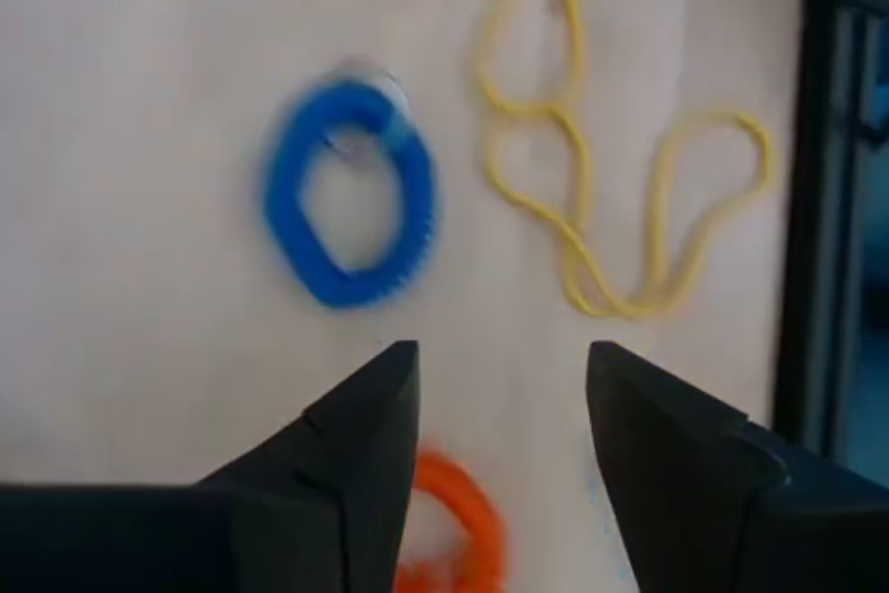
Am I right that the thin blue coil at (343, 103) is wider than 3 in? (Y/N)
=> N
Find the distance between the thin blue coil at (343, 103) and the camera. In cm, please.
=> It's roughly 15.8 cm from the lens.
